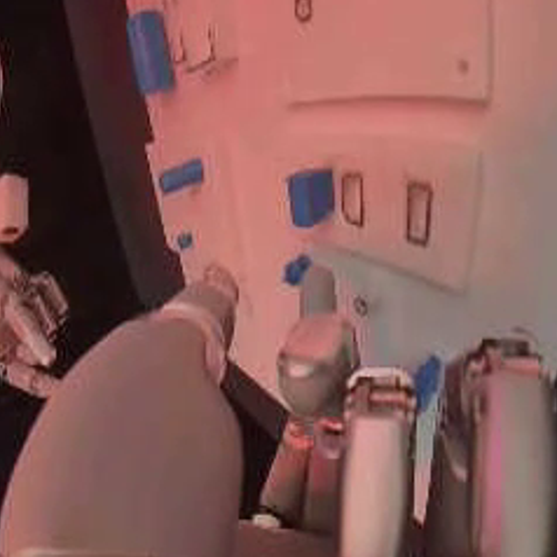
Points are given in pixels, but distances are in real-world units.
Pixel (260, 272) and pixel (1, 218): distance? Approximately 28.8 cm
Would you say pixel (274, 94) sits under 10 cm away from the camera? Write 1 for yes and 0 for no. 0
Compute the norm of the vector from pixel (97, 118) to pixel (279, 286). Approximately 42.7 cm
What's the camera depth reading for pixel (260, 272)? Approximately 26.0 cm
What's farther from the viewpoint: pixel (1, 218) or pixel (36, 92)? Pixel (36, 92)
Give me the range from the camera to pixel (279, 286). Approximately 24.9 cm
